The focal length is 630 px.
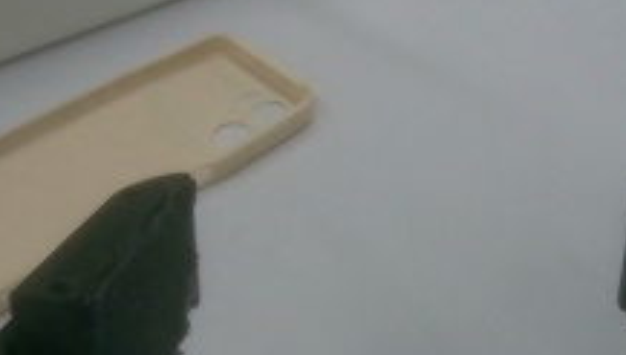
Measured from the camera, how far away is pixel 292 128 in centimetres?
27.9

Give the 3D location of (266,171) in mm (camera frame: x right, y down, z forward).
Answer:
(-19, -2, 265)

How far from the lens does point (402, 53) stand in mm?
319

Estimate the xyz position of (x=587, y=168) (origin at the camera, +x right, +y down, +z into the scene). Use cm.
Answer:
(11.4, -0.4, 25.4)

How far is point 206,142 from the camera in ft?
0.915

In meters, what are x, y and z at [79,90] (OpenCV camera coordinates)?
(-0.113, -0.042, 0.312)

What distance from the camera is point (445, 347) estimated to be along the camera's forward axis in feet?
0.669

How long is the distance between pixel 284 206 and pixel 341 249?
3.2 centimetres

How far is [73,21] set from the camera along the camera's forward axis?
334 mm

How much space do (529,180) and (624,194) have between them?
0.037 meters

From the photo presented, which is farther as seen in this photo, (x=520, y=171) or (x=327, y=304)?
(x=520, y=171)

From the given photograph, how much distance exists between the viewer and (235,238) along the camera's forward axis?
242mm

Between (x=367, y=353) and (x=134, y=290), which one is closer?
(x=134, y=290)

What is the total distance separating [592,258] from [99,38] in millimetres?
267

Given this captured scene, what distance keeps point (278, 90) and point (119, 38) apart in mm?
101

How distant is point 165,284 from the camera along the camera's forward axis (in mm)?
86

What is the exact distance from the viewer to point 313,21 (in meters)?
0.343

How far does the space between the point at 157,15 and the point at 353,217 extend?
18.4cm

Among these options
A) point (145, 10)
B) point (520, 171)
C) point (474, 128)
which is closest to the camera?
point (520, 171)

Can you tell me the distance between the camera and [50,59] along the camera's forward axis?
1.086ft

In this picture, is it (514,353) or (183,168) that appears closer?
(514,353)

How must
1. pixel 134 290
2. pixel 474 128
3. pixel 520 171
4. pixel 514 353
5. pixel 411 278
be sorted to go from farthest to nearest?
pixel 474 128 → pixel 520 171 → pixel 411 278 → pixel 514 353 → pixel 134 290

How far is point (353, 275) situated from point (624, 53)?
0.631 feet
